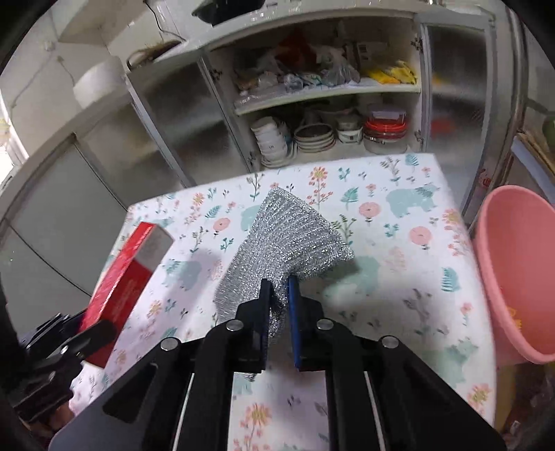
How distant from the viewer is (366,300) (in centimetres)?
15.5

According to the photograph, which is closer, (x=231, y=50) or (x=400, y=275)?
(x=400, y=275)

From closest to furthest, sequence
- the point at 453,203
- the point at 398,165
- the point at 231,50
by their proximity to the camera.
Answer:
1. the point at 453,203
2. the point at 398,165
3. the point at 231,50

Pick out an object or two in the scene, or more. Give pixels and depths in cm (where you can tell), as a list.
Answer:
- silver sparkly scouring cloth (288,239): 14.8 cm
- pink plastic basin (513,274)

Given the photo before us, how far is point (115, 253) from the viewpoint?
292 millimetres

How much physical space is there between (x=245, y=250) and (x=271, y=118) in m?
0.909

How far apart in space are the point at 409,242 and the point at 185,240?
10.17 inches

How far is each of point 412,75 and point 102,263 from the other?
1344 mm

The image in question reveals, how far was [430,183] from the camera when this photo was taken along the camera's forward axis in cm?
19.4

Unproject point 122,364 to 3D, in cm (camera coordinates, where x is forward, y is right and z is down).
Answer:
(16.3, -18.6, 16.1)

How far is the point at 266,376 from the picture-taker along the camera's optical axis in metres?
0.138

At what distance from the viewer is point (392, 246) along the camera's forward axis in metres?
0.175

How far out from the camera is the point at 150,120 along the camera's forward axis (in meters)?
0.389

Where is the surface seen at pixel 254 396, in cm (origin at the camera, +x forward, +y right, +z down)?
(12.9, -1.9, 13.0)

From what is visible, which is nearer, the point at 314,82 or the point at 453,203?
the point at 453,203

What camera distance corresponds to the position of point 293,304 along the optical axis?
9.5 cm

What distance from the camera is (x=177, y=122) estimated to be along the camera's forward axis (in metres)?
0.482

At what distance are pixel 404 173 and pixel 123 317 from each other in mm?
320
